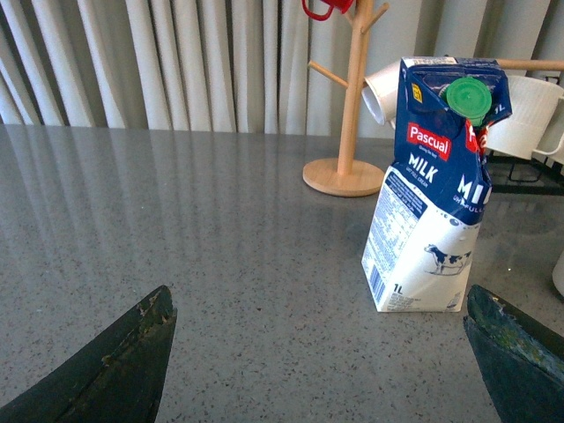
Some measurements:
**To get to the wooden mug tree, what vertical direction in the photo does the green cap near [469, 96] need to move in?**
down

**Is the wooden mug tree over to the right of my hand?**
yes

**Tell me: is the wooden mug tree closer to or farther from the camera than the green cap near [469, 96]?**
farther

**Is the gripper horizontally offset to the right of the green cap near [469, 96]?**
no

